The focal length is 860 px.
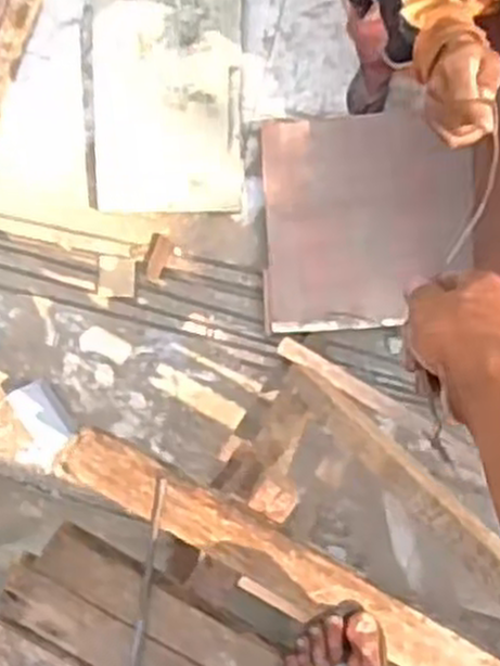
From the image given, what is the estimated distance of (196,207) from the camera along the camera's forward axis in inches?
97.30

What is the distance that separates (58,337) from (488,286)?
2183mm

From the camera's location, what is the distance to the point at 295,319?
2384mm

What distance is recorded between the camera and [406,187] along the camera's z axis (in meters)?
2.34

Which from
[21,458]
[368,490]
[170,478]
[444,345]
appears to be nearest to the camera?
[444,345]

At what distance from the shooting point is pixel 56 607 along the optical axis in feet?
3.19

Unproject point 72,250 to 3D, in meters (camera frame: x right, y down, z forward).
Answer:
(-0.532, -0.243, 2.596)

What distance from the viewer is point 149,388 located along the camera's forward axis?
2580 millimetres

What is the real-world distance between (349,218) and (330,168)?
0.14 metres

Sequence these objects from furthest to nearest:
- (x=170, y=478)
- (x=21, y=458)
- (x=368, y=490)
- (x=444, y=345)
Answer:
(x=21, y=458) > (x=368, y=490) > (x=170, y=478) > (x=444, y=345)

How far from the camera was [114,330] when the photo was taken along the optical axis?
8.499 ft

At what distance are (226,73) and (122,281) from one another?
0.64m

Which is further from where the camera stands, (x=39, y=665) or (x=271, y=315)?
(x=271, y=315)

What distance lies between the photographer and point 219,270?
100.20 inches

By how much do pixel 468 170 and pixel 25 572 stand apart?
5.597 ft

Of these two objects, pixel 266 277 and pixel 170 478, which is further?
pixel 266 277

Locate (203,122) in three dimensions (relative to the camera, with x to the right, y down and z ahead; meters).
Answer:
(-0.131, -0.569, 2.455)

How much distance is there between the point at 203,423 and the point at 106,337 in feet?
1.28

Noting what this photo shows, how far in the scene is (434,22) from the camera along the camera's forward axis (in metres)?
0.92

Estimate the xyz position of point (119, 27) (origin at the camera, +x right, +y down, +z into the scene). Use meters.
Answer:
(-0.351, -0.802, 2.410)

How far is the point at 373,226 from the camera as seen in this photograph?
7.791 feet

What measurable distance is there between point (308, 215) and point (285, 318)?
283 mm

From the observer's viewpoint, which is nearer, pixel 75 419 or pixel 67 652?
pixel 67 652
